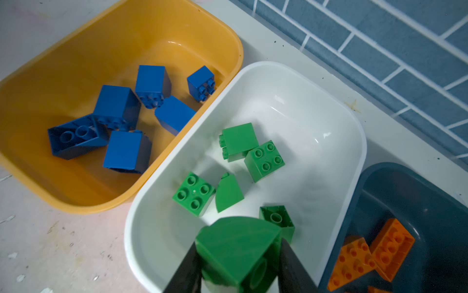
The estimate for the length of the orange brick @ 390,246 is 2.6 inches.
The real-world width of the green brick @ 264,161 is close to 1.7 inches.
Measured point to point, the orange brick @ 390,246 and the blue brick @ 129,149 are 13.2 inches apart.
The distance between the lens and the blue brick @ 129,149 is 7.1 inches.
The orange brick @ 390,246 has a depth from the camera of 8.2 inches.
